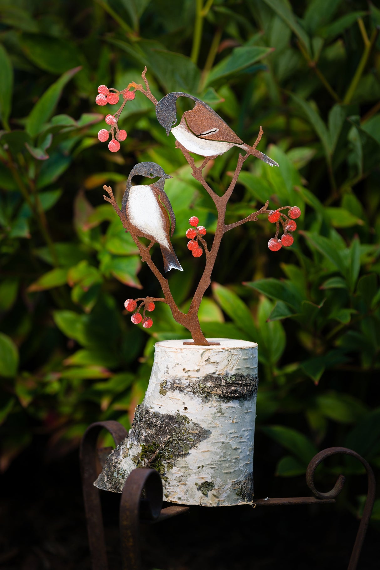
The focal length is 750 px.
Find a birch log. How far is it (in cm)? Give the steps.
Pixel: (194, 425)
Opposite edges: (166, 499), (228, 338)
Size in pixels = √((228 − 166)² + (499 − 338)²) = 173 px
True size ≈ 17.2 cm
Distance from the camera = focal length × true size / size in pixels = 750 × 17.2 / 173 = 74.6 cm
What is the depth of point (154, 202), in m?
0.776
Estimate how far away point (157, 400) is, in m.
0.761
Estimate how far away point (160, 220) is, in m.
0.778
